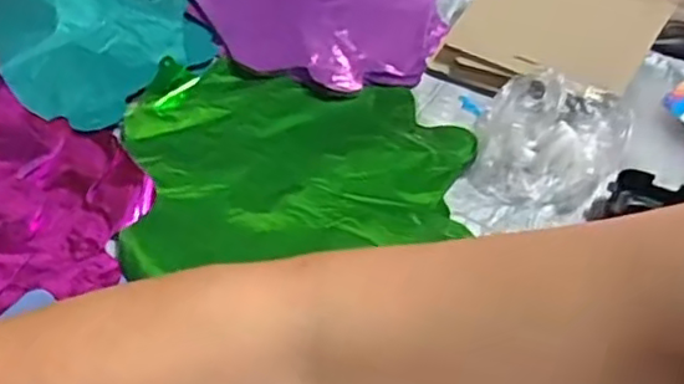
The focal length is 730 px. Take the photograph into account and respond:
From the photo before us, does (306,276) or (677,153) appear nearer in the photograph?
(306,276)

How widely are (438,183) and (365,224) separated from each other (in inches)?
2.56

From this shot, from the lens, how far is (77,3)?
619mm

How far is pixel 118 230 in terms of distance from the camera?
0.477m

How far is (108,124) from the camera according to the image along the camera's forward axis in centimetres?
54.1

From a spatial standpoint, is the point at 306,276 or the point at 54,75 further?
the point at 54,75

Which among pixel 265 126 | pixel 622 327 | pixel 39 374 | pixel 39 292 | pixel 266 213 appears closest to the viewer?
pixel 622 327

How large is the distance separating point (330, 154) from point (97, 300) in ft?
0.954

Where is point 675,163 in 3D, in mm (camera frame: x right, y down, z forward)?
(240, -22, 573)

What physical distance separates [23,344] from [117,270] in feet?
0.640

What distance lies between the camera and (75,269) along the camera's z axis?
1.471 feet

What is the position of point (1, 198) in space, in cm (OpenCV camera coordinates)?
(-23.6, 0.4, 48.1)

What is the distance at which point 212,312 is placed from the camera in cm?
26.2

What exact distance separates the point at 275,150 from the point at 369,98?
90 mm

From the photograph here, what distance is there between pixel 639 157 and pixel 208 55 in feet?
1.127

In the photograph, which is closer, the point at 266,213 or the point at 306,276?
the point at 306,276

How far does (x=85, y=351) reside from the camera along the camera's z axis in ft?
0.835

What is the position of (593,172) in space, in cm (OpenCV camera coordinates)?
(17.4, -1.5, 54.6)

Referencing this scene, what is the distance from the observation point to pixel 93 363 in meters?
0.254

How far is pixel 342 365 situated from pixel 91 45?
444mm

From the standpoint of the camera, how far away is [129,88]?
575mm

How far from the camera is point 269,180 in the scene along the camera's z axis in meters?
0.522

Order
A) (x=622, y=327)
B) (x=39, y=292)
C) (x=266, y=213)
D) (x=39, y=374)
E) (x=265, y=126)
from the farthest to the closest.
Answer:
(x=265, y=126) > (x=266, y=213) > (x=39, y=292) > (x=39, y=374) > (x=622, y=327)
